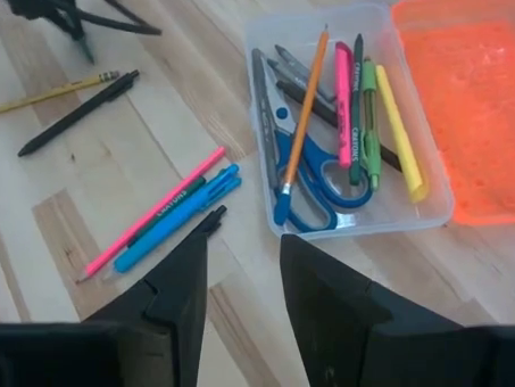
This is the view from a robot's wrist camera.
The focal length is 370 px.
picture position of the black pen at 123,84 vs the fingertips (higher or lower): higher
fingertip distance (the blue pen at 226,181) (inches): 8.3
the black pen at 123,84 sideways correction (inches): 3.9 to the left
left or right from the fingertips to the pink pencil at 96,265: left
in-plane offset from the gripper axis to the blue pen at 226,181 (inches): 0.2 to the right / 2.1 down
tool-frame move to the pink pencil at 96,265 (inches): 4.1 to the left / 4.6 down / 6.7 forward
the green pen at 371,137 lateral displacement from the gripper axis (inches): 4.8 to the right
